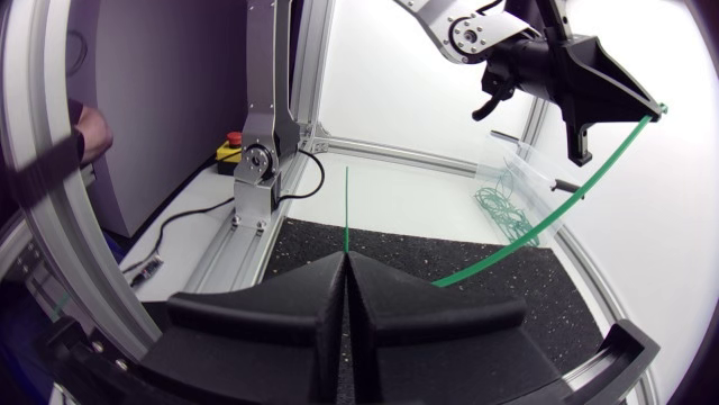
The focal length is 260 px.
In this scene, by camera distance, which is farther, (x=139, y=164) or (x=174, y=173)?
(x=174, y=173)

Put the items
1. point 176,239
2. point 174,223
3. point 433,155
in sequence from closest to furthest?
point 176,239 < point 174,223 < point 433,155

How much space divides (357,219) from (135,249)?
1.294ft

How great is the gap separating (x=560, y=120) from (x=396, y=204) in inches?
23.99

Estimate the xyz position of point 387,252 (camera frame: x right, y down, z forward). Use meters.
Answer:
(0.059, 0.098, 0.386)

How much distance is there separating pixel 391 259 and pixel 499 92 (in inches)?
10.80

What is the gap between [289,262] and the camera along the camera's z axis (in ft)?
1.10

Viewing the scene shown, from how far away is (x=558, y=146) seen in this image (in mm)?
580

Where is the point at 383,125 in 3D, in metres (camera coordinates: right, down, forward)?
(0.102, -0.188, 0.730)

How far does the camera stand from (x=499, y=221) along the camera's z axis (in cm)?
49.4

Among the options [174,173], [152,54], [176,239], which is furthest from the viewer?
[174,173]

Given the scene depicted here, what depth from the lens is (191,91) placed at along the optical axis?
58.08 inches

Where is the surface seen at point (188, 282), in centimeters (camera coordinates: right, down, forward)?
(-18.8, 10.9, 24.1)

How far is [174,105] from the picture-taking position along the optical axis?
1325 mm

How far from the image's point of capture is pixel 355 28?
59.4 centimetres

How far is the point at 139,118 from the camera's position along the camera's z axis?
1027 millimetres

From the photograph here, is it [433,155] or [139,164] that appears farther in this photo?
[139,164]

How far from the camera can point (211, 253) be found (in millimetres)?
289

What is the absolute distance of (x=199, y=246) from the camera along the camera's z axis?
1.095 feet

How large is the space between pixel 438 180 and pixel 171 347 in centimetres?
72.0

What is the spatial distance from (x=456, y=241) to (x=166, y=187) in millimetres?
1746

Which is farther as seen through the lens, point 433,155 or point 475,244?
point 433,155

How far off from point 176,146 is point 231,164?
1357 mm
